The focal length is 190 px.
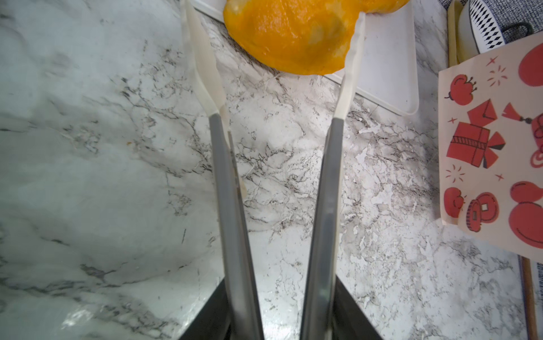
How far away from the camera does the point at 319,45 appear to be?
157mm

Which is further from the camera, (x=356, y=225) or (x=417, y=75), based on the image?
(x=417, y=75)

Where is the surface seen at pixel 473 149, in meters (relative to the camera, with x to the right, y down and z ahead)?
(0.242, -0.028, 0.235)

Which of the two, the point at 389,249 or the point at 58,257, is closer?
the point at 58,257

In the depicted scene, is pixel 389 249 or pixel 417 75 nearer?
pixel 389 249

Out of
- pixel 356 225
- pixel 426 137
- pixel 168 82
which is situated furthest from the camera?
pixel 426 137

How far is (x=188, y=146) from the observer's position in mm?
151

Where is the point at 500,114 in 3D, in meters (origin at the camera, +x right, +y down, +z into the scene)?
(0.250, -0.062, 0.213)

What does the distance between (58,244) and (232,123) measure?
0.134 meters

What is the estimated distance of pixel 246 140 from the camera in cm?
17.4

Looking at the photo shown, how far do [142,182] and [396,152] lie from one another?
0.300 meters

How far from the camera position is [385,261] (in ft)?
0.755

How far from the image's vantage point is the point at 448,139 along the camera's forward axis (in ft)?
0.854

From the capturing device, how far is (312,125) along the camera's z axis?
21.0 centimetres

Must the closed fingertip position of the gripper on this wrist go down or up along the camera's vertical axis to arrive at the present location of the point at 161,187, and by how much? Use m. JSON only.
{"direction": "up", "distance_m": 0.040}

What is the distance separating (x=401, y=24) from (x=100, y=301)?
495mm

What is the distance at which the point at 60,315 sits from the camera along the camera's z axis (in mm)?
108

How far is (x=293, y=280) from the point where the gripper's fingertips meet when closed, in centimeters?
9.0

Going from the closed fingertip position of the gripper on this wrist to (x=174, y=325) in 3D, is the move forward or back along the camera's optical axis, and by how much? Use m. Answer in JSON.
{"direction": "forward", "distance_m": 0.035}

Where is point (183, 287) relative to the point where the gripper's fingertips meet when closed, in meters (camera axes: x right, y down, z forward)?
(-0.068, 0.026, 0.041)

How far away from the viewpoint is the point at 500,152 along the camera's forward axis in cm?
21.1

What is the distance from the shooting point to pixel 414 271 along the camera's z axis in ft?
0.826

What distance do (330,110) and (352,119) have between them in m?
0.035

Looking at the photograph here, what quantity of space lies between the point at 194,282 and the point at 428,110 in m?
0.415

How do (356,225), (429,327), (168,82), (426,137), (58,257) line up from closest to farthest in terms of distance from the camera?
1. (58,257)
2. (168,82)
3. (356,225)
4. (429,327)
5. (426,137)

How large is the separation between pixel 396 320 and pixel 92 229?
30.6cm

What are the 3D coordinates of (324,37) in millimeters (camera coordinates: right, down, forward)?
(38, -103, 154)
